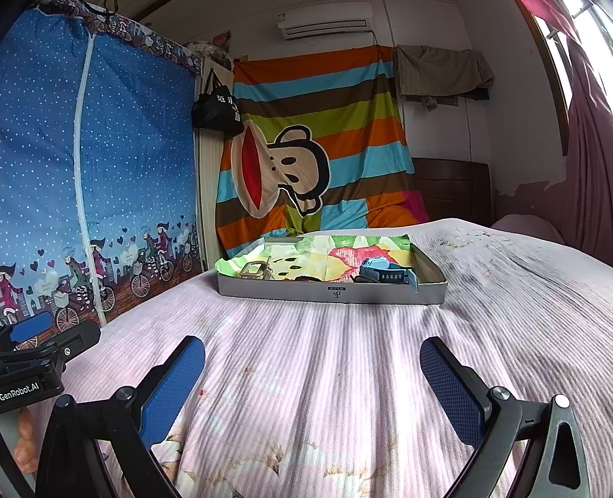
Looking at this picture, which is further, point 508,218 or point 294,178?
point 294,178

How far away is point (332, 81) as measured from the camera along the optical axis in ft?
5.348

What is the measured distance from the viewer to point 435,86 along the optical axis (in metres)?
1.443

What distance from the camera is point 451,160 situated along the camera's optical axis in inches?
62.19

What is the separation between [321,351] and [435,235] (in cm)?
48.5

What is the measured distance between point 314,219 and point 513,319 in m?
1.343

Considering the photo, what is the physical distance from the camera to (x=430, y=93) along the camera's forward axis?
4.837ft

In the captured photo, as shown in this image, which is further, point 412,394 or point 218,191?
point 218,191

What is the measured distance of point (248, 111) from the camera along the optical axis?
5.305ft

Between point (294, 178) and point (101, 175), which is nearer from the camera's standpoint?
point (101, 175)

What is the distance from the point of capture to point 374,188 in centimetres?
155.3

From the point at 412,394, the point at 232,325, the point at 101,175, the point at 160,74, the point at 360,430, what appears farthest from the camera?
the point at 160,74

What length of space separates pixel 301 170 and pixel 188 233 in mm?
847

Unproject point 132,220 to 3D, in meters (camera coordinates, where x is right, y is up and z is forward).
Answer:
(-0.691, 0.123, 0.844)

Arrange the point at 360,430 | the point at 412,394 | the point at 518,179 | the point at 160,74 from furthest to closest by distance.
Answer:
1. the point at 518,179
2. the point at 160,74
3. the point at 412,394
4. the point at 360,430

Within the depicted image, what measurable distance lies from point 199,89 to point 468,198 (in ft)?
6.403

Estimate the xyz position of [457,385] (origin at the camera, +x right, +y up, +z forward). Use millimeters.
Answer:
(52, -46, 68)

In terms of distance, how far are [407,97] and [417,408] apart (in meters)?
2.048

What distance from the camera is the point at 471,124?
1.501 metres

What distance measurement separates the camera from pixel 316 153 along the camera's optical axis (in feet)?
5.538

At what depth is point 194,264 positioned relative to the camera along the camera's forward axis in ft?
4.283

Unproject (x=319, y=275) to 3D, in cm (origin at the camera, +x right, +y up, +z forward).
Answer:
(2.4, -4.7, 45.6)

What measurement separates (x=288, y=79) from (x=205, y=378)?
201.3cm
